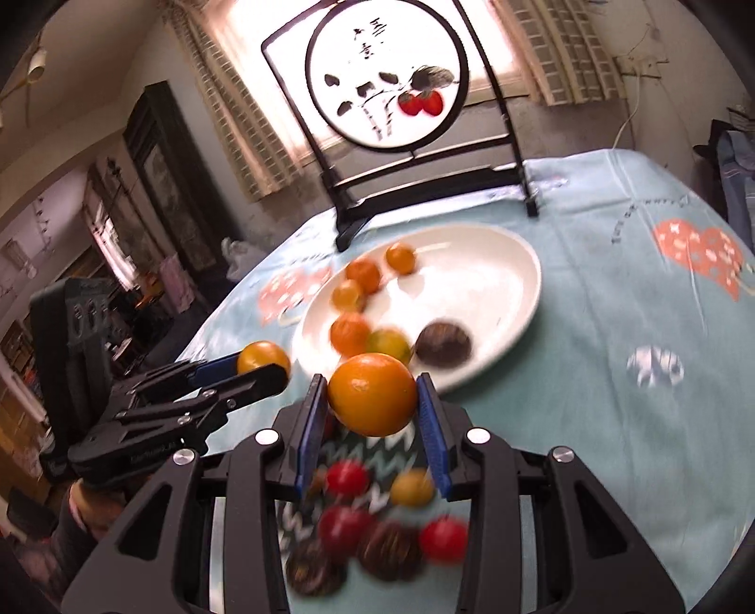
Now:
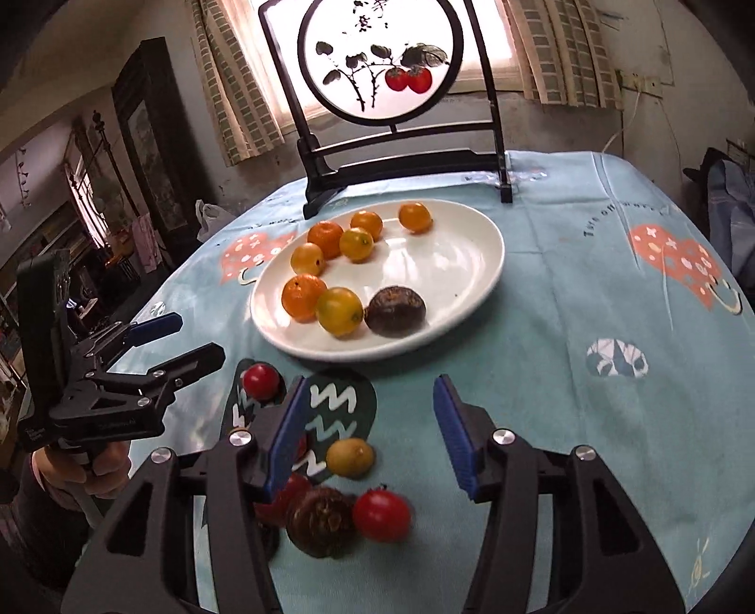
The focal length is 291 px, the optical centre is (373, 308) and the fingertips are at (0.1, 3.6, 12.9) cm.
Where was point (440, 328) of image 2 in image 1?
[491, 357]
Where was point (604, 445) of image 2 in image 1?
[647, 450]
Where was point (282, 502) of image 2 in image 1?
[353, 537]
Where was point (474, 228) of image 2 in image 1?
[507, 250]
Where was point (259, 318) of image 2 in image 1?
[307, 360]
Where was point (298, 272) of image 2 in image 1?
[342, 312]
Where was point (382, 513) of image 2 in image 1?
[446, 537]
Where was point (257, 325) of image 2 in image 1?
[306, 367]
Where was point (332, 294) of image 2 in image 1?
[380, 335]
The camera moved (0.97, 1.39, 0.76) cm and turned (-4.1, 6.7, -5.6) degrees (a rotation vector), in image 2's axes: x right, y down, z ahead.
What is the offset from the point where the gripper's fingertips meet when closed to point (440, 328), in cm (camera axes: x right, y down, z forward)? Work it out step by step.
Match in image 1: (491, 357)
Lens distortion: too large to triangulate
Estimated depth: about 18.2 cm
Right of the camera = (x - centre x) * depth / focal length = (440 - 373) * 18.2 / 291 = 4.2 cm
Down from the camera = (y - centre y) * depth / focal length = (328 - 308) * 18.2 / 291 = 1.3 cm
Offset = (right, down, depth) - fingertips = (4.2, 1.3, 18.2) - (0.1, 3.6, 12.9) = (4.1, -2.3, 5.3) cm
Would closing now pinch that exact spot? no
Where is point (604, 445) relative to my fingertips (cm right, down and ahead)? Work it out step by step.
Match in image 1: (647, 450)
Lens distortion: too large to triangulate
Estimated depth: about 11.4 cm
Right of the camera: about 13.4 cm
Down from the camera: about 7.9 cm
Offset = (right, down, depth) - fingertips = (13.4, 7.9, 11.4) - (0.1, 3.6, 12.9) = (13.3, 4.3, -1.5) cm
Would closing now pinch that exact spot? no
